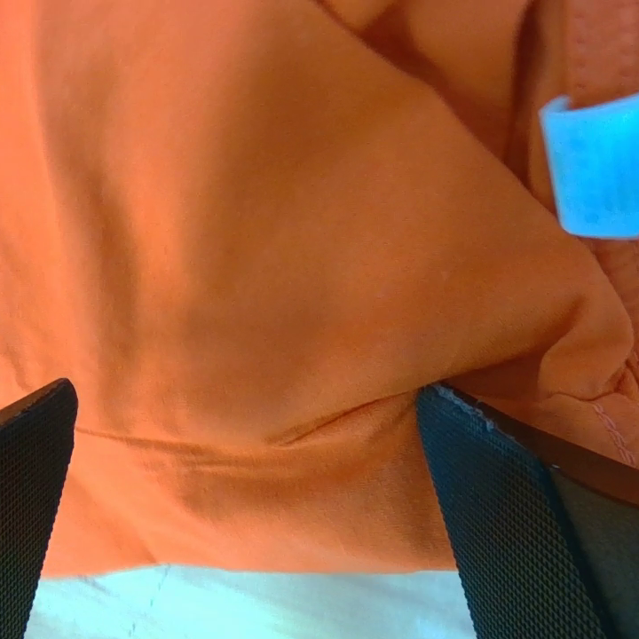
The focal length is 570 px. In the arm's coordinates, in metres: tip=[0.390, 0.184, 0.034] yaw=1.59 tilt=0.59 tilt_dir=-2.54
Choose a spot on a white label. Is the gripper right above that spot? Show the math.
White label: pixel (613, 153)
Where the gripper would land: (252, 381)
Offset right in the picture ≈ 0.072 m
Offset up in the picture ≈ 0.060 m
Picture right, in the arm's axes = (cos(yaw), sin(yaw)) = (cos(1.59), sin(1.59)) = (-0.019, 1.000)
Picture up, in the arm's axes = (-sin(yaw), cos(yaw)) = (-1.000, -0.019)
Move = offset right · picture right + offset up · picture up = 0.072 · (-0.019, 1.000) + 0.060 · (-1.000, -0.019) = (-0.061, 0.071) m
New position = tip + move = (0.390, 0.184) + (-0.061, 0.071) = (0.329, 0.255) m
Length of the move = √((-0.061)² + 0.071²) = 0.094 m
Lined up (within 0.02 m)? 0.094 ≥ 0.02, so no
